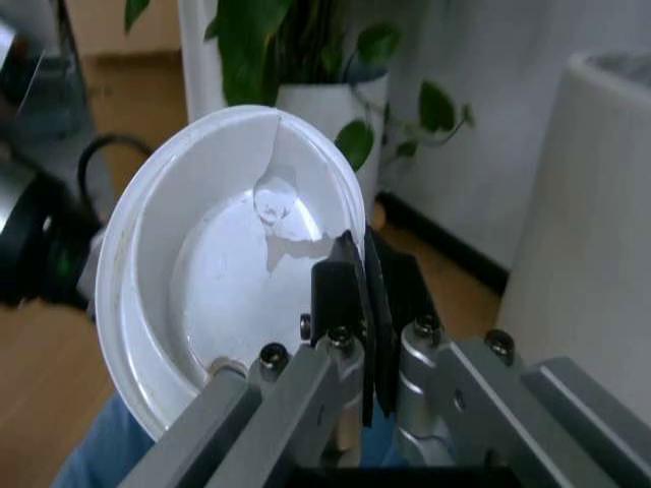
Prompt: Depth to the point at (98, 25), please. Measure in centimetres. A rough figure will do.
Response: The camera is 90 cm from the point at (98, 25).

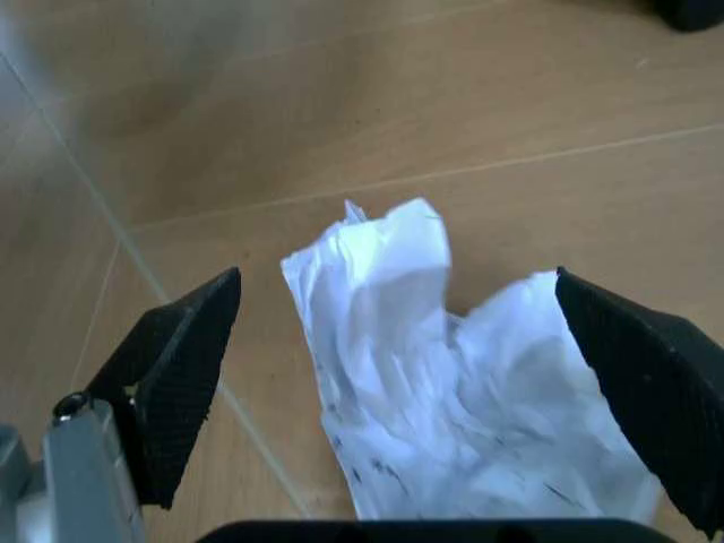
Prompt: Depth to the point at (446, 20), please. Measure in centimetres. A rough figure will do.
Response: The camera is 28 cm from the point at (446, 20).

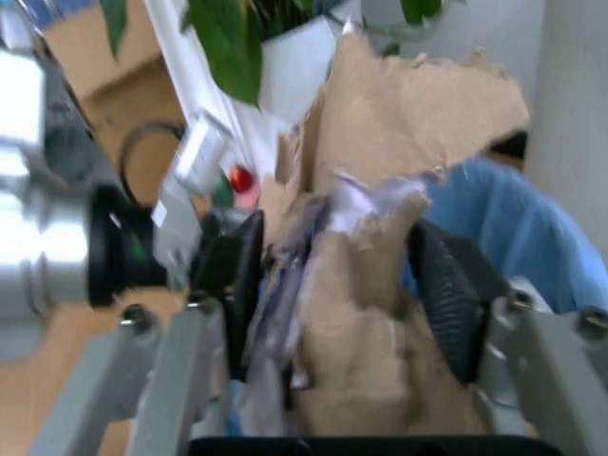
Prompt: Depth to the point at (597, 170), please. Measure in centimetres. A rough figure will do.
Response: The camera is 26 cm from the point at (597, 170).

